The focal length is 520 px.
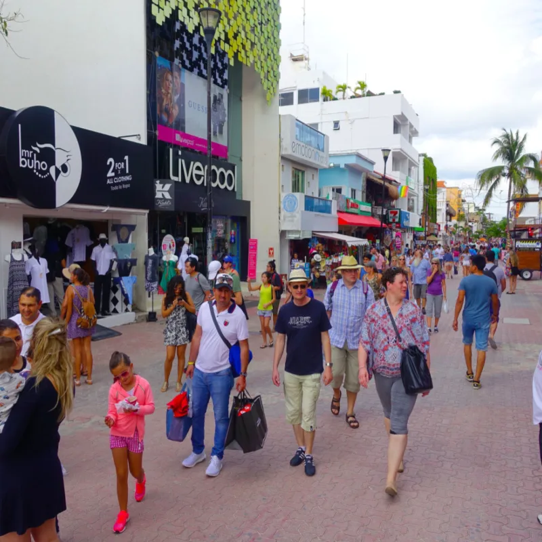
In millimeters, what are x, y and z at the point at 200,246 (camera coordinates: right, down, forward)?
(-2361, -810, 17406)

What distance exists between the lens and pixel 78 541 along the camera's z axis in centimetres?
367

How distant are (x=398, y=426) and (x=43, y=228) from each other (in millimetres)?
9853

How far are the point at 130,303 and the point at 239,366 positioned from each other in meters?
8.50

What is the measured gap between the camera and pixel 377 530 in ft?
12.4

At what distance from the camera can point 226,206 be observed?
17.7 metres

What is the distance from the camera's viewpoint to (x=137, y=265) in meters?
13.6

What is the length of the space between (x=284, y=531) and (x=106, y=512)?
1436 millimetres

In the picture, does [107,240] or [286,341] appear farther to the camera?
[107,240]

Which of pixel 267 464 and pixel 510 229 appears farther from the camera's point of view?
pixel 510 229

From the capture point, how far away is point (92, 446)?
5.47 metres

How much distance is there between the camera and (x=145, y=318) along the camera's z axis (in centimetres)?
1320

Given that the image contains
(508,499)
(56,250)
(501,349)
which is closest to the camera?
(508,499)

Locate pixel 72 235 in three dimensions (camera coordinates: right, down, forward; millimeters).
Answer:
(-4792, -857, 12461)

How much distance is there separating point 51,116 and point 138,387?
26.1ft

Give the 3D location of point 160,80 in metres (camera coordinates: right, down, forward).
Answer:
(-3.13, -5.39, 14.61)

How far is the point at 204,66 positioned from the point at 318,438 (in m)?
14.1

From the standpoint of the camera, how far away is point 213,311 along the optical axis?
15.9ft

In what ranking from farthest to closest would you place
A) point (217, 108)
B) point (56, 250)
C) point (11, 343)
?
point (217, 108) > point (56, 250) > point (11, 343)

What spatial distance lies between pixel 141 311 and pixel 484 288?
902cm

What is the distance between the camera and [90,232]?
13.6 meters

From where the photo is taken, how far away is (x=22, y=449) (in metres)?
2.76

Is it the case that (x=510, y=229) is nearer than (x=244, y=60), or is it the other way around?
(x=244, y=60)
